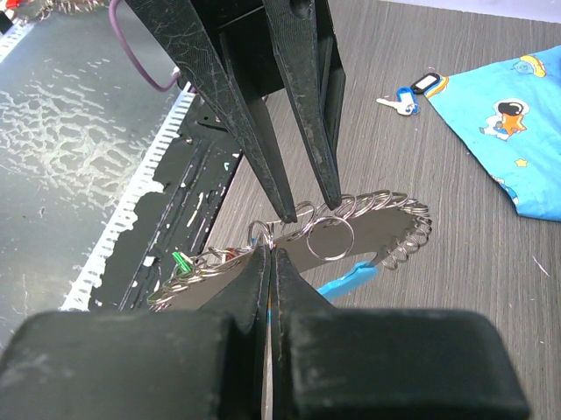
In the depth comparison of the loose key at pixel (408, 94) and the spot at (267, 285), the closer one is the spot at (267, 285).
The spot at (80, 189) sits 46 cm from the camera.
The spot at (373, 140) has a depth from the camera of 47 cm.
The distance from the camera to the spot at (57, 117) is 52 cm.
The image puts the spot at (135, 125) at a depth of 50 cm.
